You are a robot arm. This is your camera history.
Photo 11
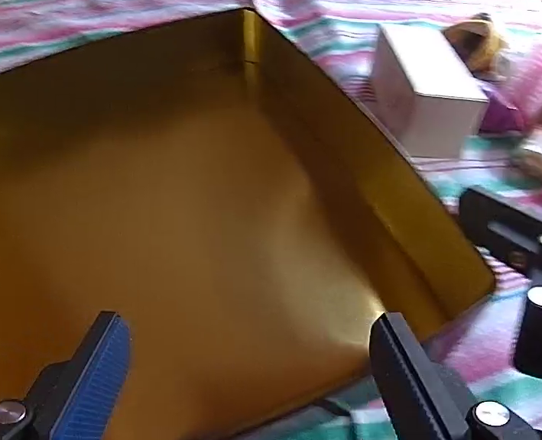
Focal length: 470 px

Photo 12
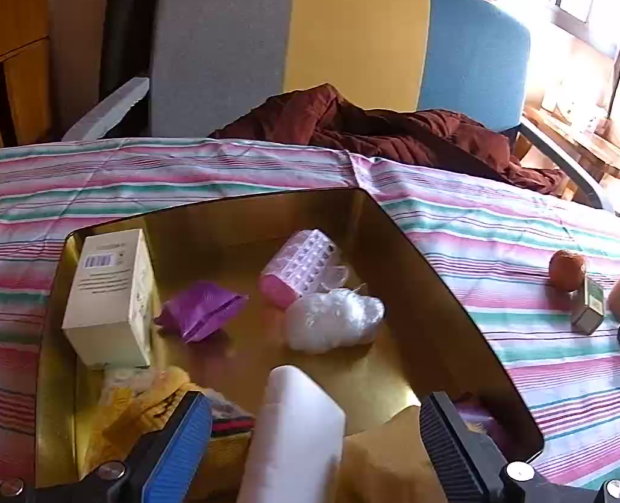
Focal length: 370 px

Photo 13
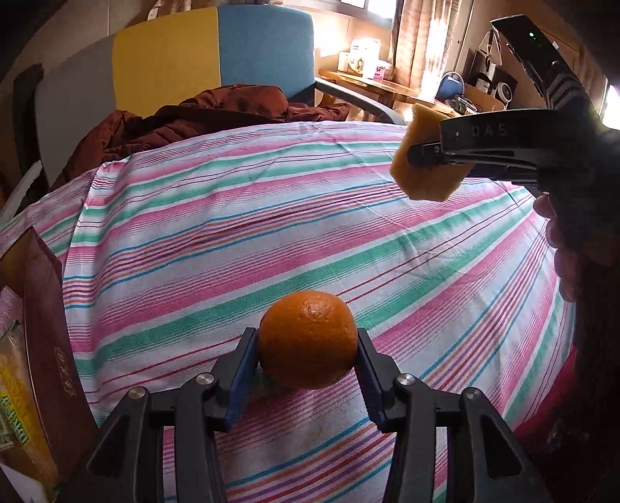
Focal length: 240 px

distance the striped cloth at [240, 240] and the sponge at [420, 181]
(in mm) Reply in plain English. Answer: roughly 150 mm
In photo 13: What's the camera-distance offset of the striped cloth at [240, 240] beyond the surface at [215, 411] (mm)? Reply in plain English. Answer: The striped cloth at [240, 240] is farther by 113 mm.
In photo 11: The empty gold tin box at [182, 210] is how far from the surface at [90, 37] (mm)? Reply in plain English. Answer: That's roughly 239 mm.
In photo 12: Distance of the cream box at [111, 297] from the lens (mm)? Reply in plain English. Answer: Roughly 217 mm.
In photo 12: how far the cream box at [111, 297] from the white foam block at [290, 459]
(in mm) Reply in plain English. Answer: They're about 154 mm apart.
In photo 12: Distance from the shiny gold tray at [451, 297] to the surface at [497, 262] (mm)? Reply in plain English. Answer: That's roughly 171 mm.
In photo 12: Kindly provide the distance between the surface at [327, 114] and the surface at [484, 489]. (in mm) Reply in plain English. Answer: I get 662 mm.
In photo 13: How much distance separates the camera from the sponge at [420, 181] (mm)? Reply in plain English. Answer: 166 mm, roughly.
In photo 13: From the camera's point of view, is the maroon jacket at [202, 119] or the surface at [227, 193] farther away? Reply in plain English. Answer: The maroon jacket at [202, 119] is farther.
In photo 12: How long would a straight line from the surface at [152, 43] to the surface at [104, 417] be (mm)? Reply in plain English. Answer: It's about 1007 mm.
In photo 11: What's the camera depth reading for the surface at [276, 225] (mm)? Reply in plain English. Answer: The surface at [276, 225] sits about 271 mm away.
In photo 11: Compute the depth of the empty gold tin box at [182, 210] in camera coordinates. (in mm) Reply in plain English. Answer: 275 mm.
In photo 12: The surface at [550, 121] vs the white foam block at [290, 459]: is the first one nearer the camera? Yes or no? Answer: No.
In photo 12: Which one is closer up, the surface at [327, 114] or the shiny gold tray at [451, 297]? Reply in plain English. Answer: It's the shiny gold tray at [451, 297].
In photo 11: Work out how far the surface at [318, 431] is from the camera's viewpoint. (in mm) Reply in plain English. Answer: 193 mm or so.
